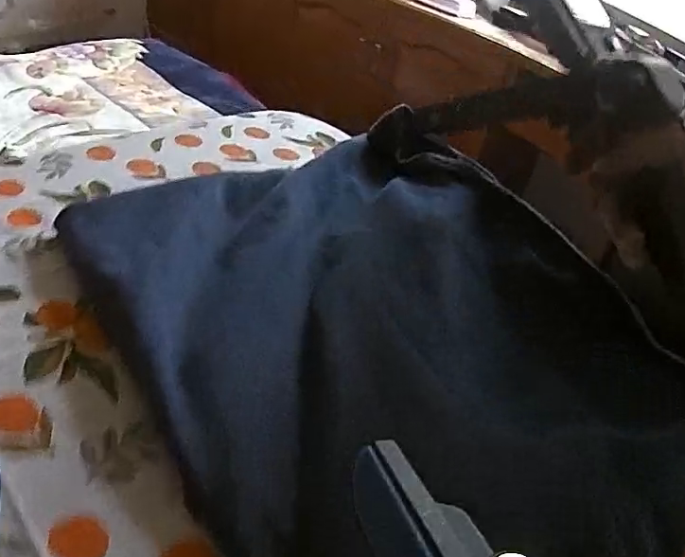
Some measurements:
closer to viewer point (x=13, y=262) vs point (x=535, y=134): point (x=13, y=262)
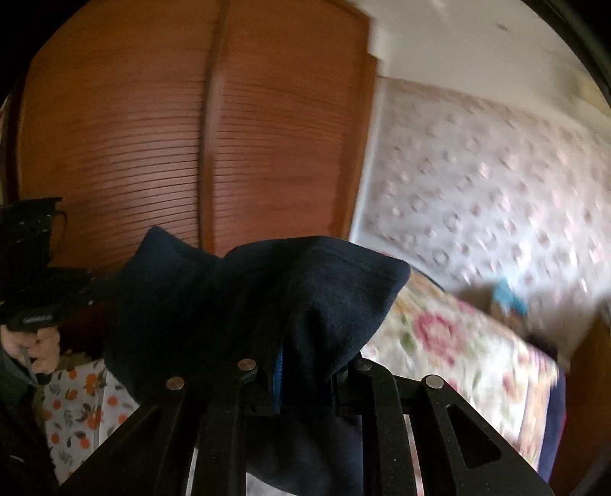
closer to viewer point (x=498, y=342) vs point (x=460, y=298): point (x=498, y=342)
